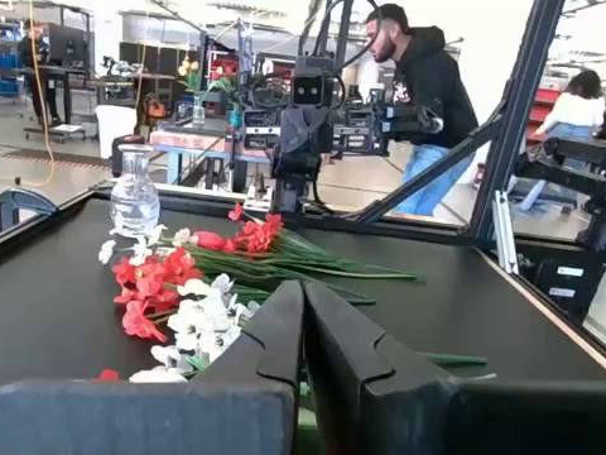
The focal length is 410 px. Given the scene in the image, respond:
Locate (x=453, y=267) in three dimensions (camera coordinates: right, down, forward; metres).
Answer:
(0.237, 0.063, 0.669)

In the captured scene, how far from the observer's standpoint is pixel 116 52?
423.5 centimetres

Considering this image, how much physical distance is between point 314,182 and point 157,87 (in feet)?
13.149

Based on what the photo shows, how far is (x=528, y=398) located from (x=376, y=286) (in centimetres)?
53.4

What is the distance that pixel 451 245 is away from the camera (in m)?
0.772

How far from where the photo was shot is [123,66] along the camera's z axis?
422.7 centimetres

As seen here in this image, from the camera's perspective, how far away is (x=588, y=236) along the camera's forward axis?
2.703ft

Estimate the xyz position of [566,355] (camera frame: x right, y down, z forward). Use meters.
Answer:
(0.284, 0.139, 0.464)

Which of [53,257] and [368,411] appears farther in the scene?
[53,257]

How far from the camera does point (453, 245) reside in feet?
2.539

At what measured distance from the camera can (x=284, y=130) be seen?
0.564 m

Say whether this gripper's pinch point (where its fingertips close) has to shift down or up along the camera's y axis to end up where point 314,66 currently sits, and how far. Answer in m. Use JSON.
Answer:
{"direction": "up", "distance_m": 0.249}

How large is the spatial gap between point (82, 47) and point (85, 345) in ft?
16.146

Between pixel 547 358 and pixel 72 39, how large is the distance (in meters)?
5.132

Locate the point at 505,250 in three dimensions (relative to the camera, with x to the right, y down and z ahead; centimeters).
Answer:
(33.7, 4.0, 71.3)

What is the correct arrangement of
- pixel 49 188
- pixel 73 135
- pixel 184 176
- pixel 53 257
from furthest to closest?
pixel 73 135
pixel 49 188
pixel 184 176
pixel 53 257

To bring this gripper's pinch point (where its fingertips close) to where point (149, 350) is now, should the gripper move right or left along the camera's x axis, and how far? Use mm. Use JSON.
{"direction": "left", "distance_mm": 139}

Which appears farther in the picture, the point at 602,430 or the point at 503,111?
the point at 503,111

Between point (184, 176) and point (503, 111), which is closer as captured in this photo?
point (503, 111)

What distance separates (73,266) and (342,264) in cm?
36.0

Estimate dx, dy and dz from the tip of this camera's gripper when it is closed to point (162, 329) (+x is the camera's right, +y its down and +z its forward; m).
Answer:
(-0.138, 0.079, 0.279)

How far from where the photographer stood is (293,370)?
0.201ft

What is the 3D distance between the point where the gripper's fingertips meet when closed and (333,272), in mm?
473

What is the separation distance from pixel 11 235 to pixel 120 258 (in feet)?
0.500

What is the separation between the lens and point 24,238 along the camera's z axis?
534mm

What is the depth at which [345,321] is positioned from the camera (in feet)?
0.263

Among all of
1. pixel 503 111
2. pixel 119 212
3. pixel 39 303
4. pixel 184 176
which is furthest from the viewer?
pixel 184 176
